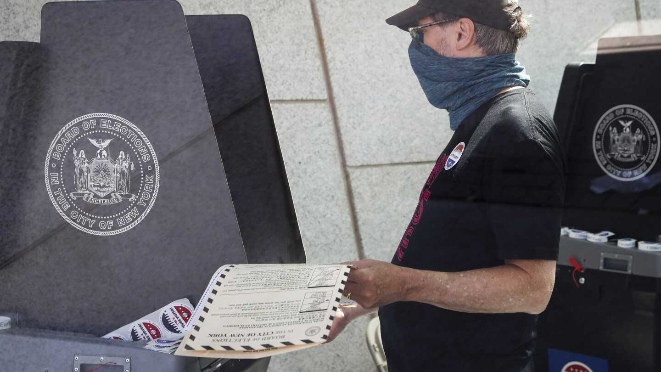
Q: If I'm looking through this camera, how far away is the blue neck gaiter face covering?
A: around 1.86m
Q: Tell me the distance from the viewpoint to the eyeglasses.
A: around 1.95m
